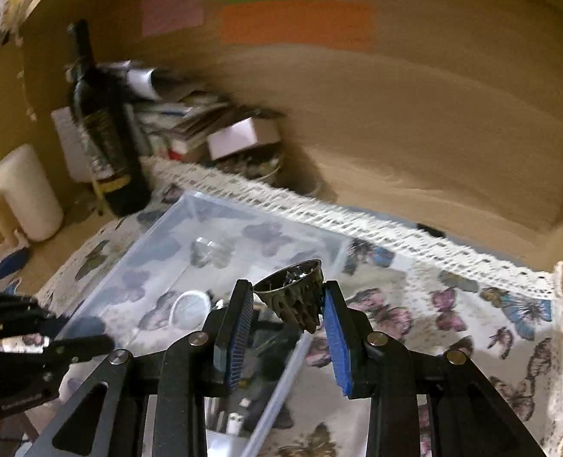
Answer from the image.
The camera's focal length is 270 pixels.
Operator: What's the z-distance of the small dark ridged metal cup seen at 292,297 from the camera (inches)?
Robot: 4.4
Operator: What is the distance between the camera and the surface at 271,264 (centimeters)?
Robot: 27.9
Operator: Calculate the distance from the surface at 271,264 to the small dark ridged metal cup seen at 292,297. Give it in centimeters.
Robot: 16.8
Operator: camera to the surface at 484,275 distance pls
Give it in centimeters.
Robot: 24.3
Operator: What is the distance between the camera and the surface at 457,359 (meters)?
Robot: 0.060
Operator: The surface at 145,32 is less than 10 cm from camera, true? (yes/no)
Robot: no
